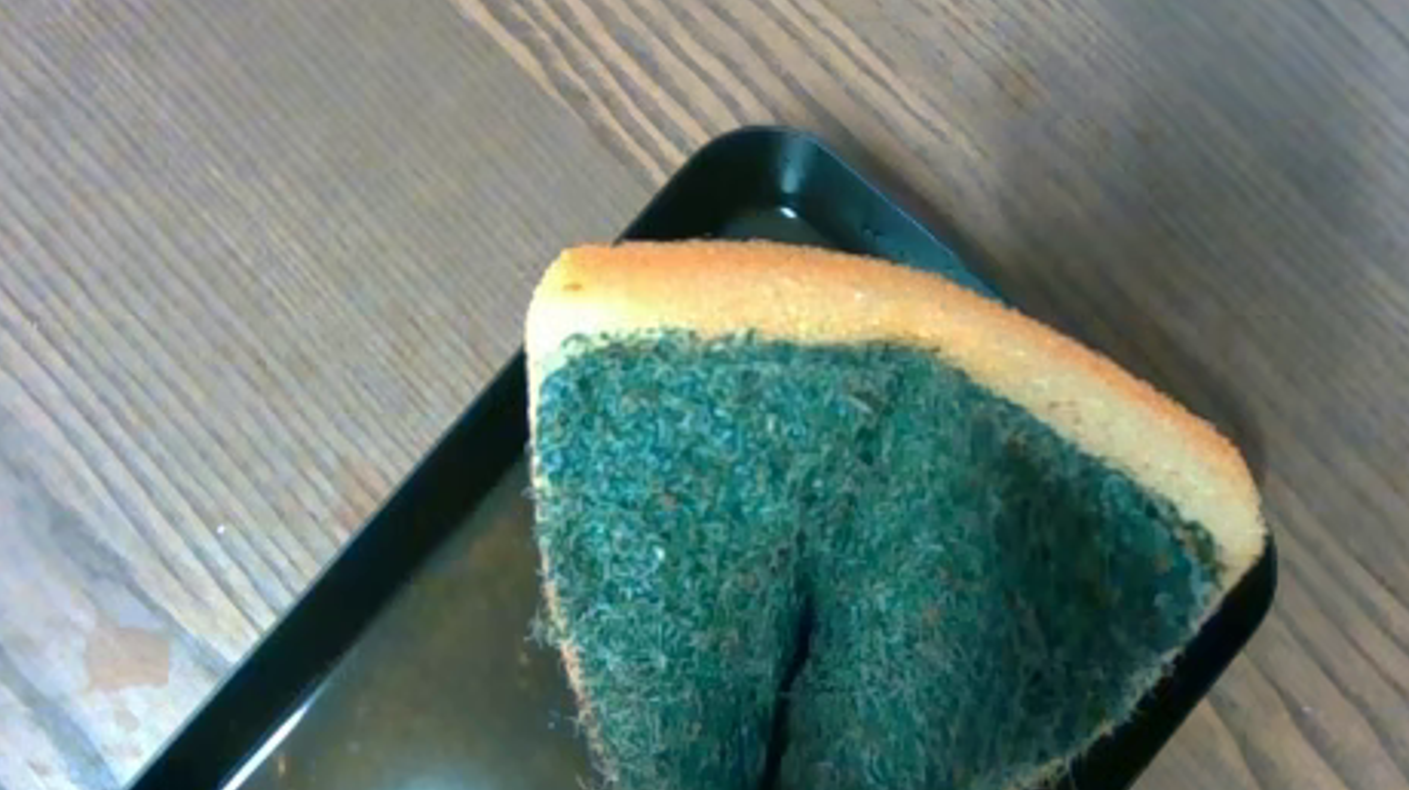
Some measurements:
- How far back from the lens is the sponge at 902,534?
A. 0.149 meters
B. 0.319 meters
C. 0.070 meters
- C
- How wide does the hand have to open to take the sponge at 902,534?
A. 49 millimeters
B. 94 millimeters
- A
